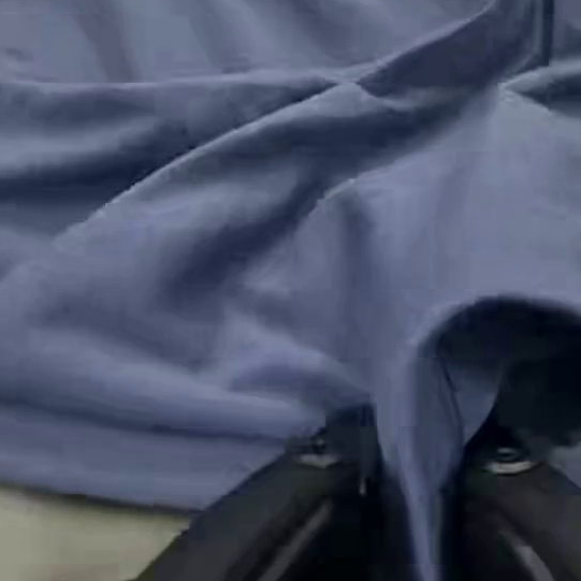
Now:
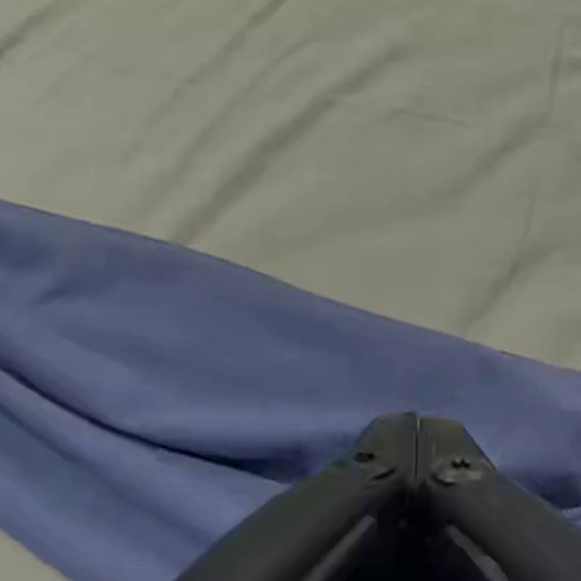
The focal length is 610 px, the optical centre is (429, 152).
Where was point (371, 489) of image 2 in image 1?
on the gripper
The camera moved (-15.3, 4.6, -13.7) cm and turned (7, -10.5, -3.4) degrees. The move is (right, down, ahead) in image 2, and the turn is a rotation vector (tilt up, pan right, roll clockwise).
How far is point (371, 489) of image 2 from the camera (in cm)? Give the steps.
In image 1: it moves with the camera, so can't triangulate
Depth by eye ≈ 7.8 cm
